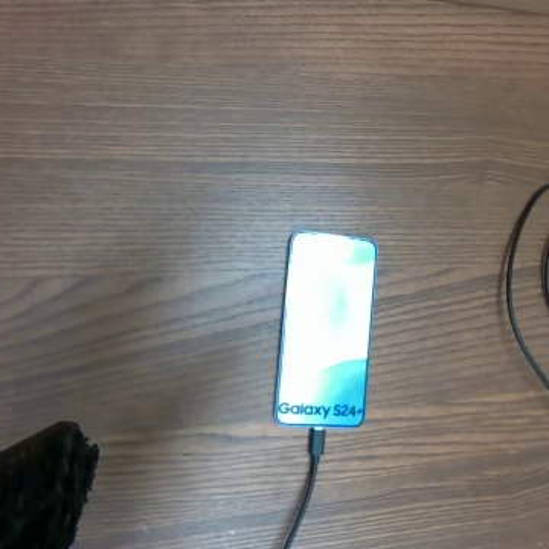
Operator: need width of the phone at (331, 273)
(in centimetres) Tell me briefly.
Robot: The width of the phone at (331, 273) is 7.3 cm.
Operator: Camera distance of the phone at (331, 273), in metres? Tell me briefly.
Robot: The phone at (331, 273) appears at a camera distance of 0.416 m.
